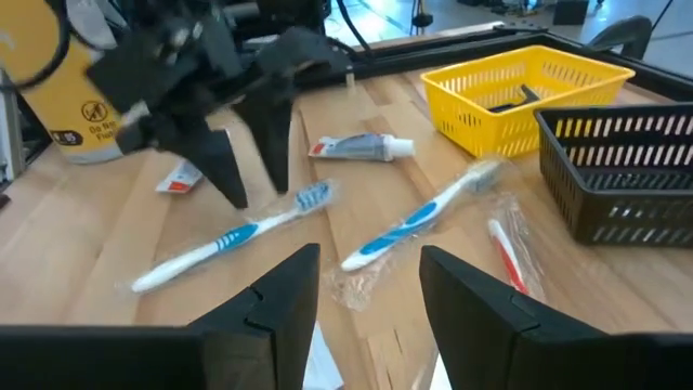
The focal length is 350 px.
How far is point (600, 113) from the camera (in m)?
0.268
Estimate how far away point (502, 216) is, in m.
0.258
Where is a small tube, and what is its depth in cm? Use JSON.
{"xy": [366, 146], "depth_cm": 33.4}
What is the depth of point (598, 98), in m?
0.300
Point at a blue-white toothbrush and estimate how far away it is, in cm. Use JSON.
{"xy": [314, 196], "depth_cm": 28.5}
